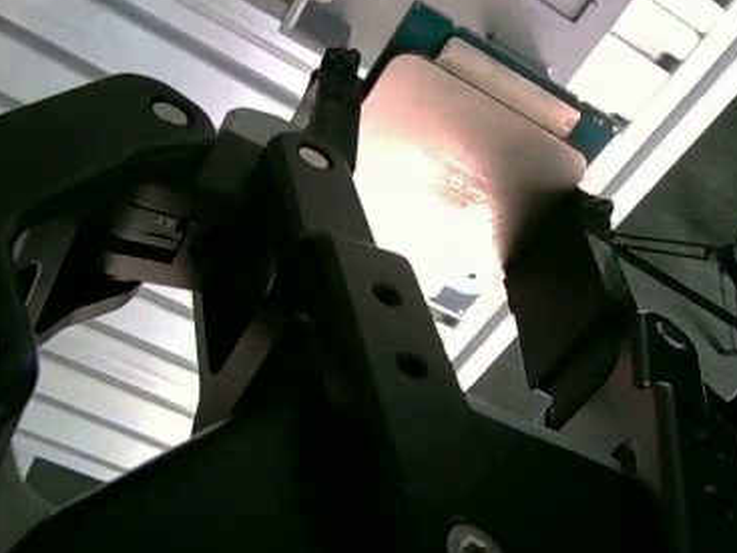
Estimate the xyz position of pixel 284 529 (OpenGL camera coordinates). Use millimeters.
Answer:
(-7, -21, -67)

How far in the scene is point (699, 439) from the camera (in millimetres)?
91

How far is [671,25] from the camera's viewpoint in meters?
0.382

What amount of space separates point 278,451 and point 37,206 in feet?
0.116

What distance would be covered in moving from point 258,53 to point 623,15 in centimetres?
18.2

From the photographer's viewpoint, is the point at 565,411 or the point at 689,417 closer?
the point at 689,417

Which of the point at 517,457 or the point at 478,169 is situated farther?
the point at 478,169

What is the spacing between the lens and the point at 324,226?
0.314ft

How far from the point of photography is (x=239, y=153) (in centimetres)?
11.2

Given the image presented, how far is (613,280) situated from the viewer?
0.131 meters

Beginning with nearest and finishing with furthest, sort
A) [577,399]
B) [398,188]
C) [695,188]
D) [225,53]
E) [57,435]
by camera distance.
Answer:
[577,399]
[398,188]
[225,53]
[57,435]
[695,188]

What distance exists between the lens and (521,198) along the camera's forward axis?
147mm

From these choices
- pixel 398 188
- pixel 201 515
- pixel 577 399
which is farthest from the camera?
pixel 398 188

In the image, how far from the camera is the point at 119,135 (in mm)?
96

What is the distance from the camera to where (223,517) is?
0.066 metres

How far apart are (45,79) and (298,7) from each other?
0.156 meters

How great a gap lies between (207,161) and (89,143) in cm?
1.8

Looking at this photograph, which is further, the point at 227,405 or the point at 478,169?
the point at 478,169

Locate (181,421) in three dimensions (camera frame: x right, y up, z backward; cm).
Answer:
(-12.7, -9.8, -55.7)

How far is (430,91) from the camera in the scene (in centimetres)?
13.4

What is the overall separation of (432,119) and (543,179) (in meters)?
0.024

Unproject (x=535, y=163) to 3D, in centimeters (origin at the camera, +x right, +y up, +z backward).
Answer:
(3.0, 2.0, -14.3)
